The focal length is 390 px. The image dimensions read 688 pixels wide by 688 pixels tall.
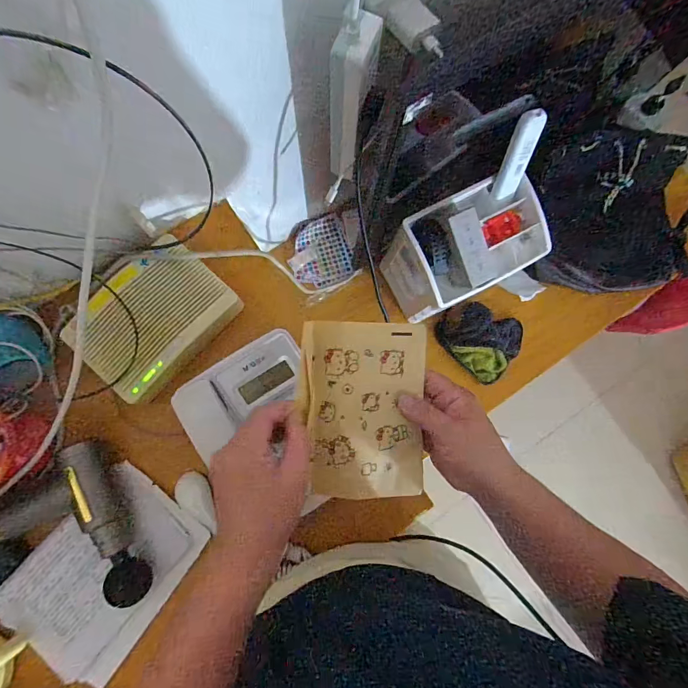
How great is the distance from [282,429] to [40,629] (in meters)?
0.42

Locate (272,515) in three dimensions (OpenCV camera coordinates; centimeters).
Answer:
(-5.3, 12.8, 29.0)

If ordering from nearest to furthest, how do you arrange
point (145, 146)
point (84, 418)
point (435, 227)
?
1. point (145, 146)
2. point (84, 418)
3. point (435, 227)

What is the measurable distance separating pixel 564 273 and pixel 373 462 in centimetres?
66.1

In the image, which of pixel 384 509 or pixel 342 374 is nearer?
pixel 342 374

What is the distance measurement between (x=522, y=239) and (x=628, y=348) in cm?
109.0

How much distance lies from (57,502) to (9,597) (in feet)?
0.34

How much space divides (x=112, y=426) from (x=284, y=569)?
27.3 centimetres

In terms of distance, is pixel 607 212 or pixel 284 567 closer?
pixel 284 567

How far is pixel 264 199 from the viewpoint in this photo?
61.4 cm

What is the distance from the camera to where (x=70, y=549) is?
0.45 metres

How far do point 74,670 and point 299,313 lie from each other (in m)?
0.58

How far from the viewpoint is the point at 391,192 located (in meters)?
0.65

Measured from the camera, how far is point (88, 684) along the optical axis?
440mm

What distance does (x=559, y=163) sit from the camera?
779 mm

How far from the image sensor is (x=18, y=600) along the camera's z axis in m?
0.45

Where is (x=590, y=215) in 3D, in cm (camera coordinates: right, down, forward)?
(48.8, -25.4, 77.3)

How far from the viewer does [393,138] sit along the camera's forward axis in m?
0.60

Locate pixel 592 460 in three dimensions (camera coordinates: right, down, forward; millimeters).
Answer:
(1040, 489, 1636)

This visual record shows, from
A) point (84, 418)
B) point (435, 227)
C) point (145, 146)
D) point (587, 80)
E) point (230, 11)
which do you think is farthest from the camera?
point (587, 80)

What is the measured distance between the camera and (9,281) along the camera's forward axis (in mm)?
439

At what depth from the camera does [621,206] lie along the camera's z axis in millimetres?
757
